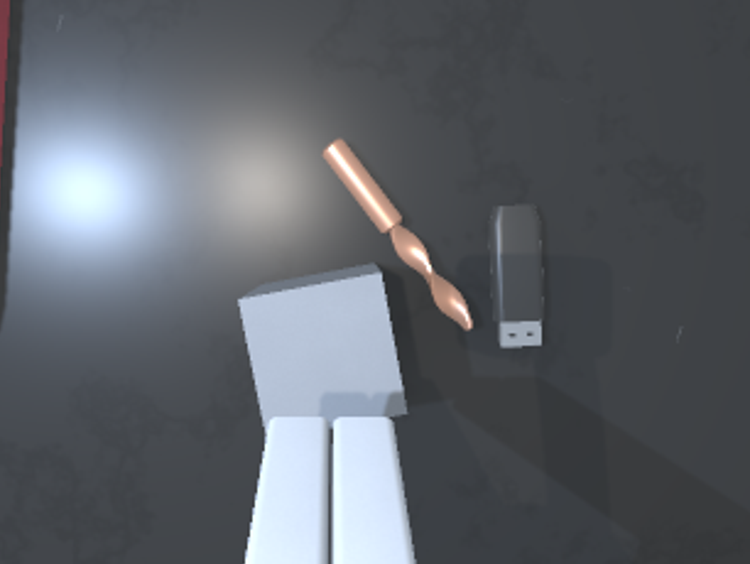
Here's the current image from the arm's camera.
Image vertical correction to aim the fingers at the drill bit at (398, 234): up
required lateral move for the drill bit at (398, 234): right
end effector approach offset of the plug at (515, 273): 7 cm
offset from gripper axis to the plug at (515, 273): 6 cm to the right, 1 cm up
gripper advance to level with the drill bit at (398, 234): 8 cm
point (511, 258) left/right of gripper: right
